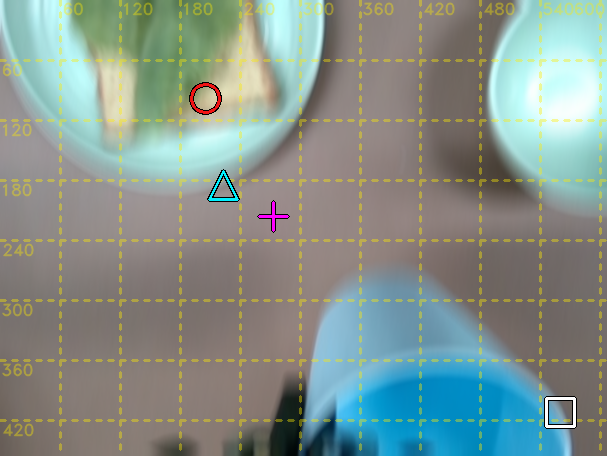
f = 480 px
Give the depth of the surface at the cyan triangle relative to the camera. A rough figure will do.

34cm.

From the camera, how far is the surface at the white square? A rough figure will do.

35cm.

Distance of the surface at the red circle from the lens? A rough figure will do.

31cm.

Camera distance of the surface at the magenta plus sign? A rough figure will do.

34cm.

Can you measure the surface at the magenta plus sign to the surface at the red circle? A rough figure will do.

9cm.

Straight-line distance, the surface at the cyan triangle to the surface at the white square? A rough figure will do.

31cm.

